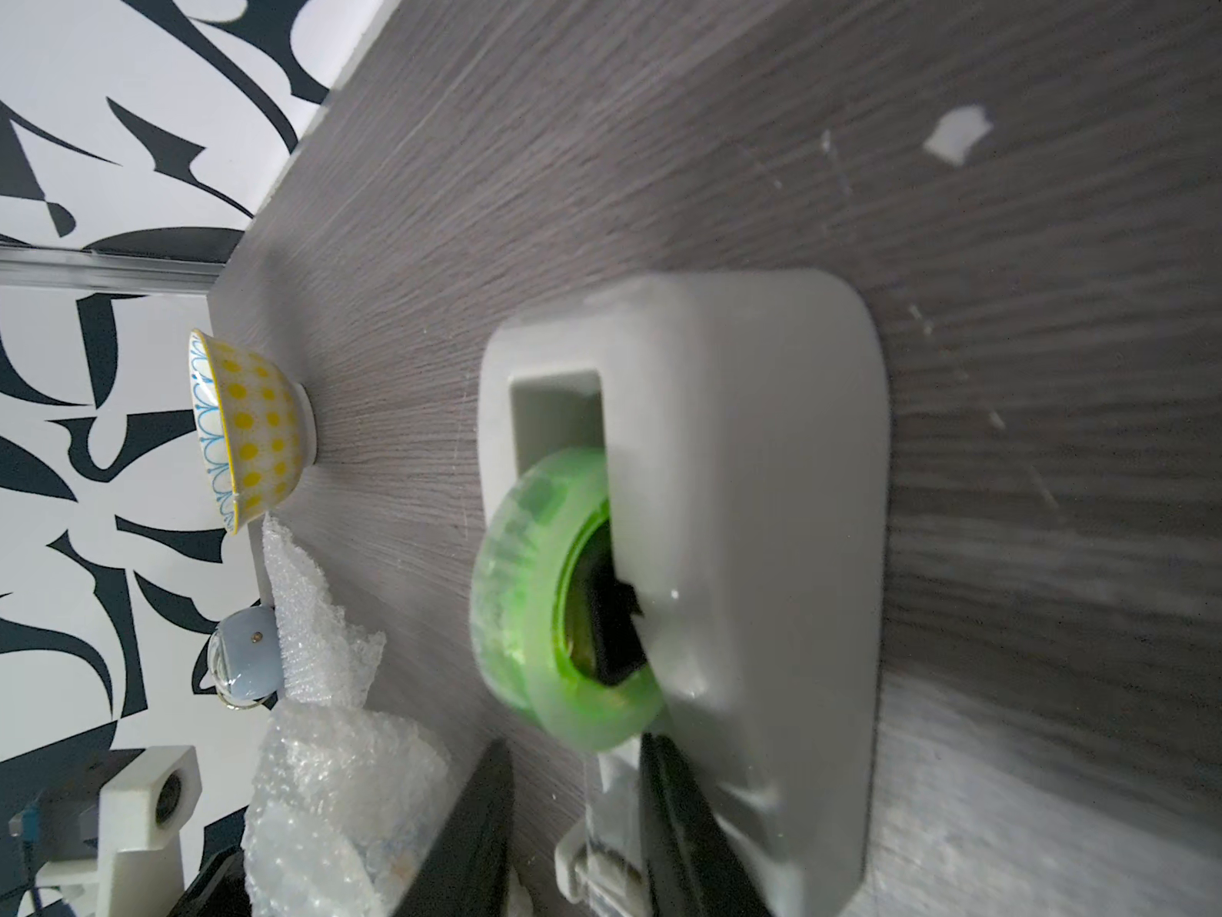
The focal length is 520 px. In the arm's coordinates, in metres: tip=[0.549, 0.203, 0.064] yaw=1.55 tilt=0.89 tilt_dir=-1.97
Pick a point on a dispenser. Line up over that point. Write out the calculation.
Dispenser: at (755, 478)
Spot straight below the gripper: (736, 673)
Offset right in the picture ~ 0.027 m
Offset up in the picture ~ 0.054 m
Picture right, in the arm's axes = (cos(yaw), sin(yaw)) = (cos(1.55), sin(1.55)) = (0.021, 1.000)
Picture up, in the arm's axes = (-sin(yaw), cos(yaw)) = (-1.000, 0.021)
Move = offset right * picture right + offset up * picture up = 0.027 * (0.021, 1.000) + 0.054 * (-1.000, 0.021) = (-0.053, 0.028) m
Target = tip + move = (0.549, 0.203) + (-0.053, 0.028) = (0.496, 0.231) m
Length of the move = sqrt((-0.053)**2 + 0.028**2) = 0.060 m
Lined up before the move (within 0.02 m)? 0.060 >= 0.02, so no
